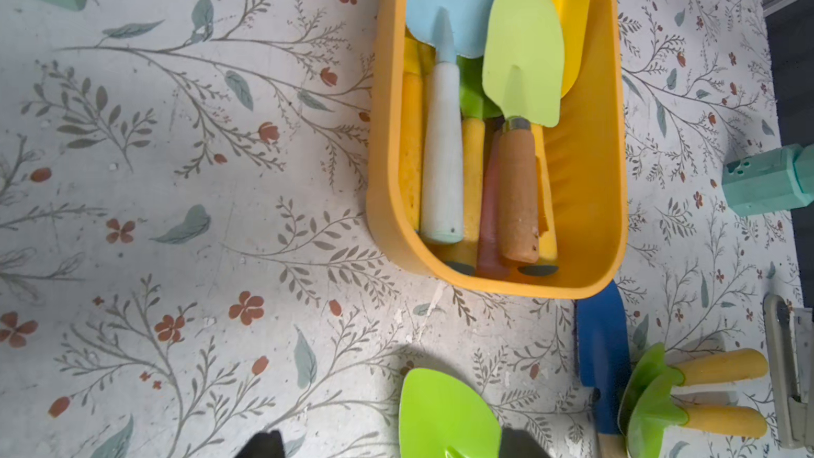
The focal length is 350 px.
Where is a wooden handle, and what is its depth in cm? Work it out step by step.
Pixel: (518, 167)
Edge pixels: (518, 129), (518, 262)
Apparent size = 262 - 129 = 133 px
True size ≈ 8.0 cm
Depth = focal length * true size / apparent size = 350 * 8.0 / 133 = 21.1 cm
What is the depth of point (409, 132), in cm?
21.0
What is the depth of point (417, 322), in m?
0.224
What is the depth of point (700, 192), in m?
0.371
